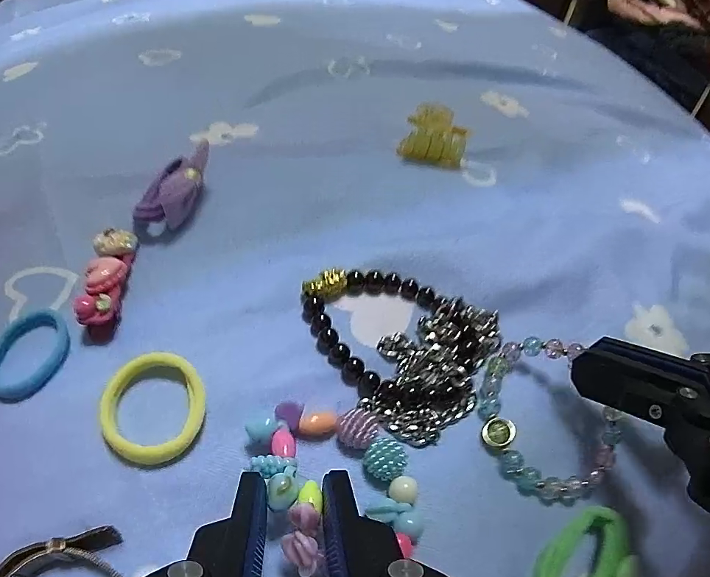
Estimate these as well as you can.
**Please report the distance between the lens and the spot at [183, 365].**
approximately 140mm

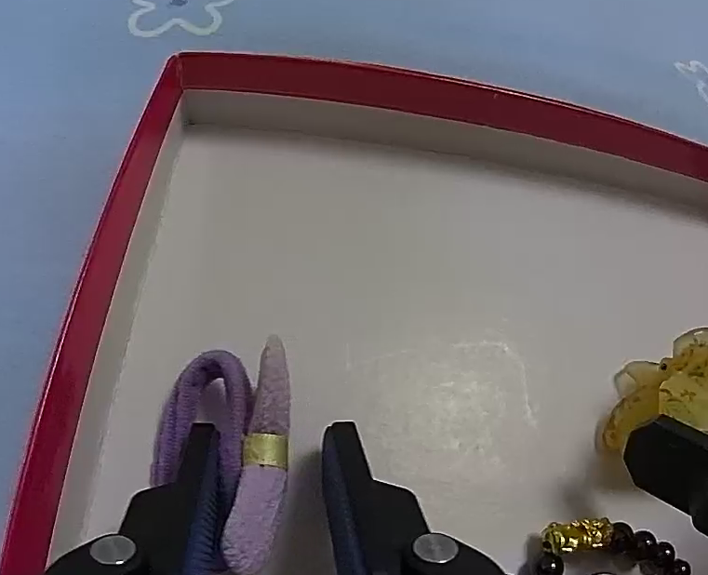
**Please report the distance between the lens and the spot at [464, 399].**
approximately 140mm

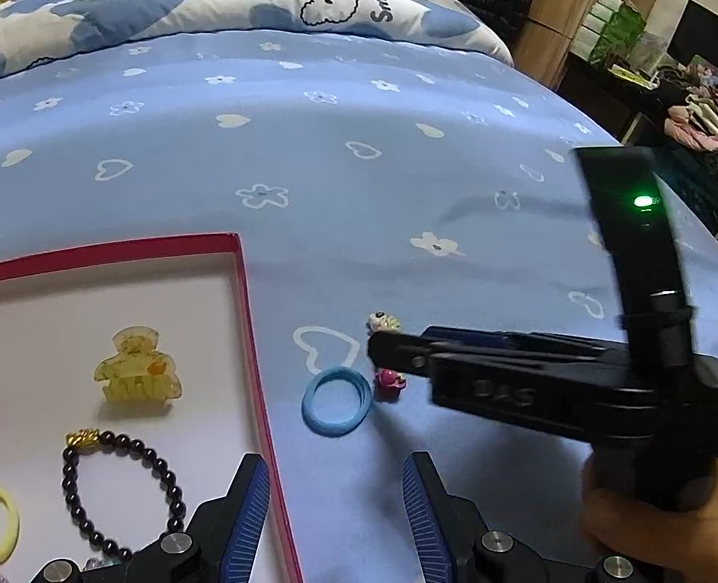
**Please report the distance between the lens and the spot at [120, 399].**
approximately 173mm

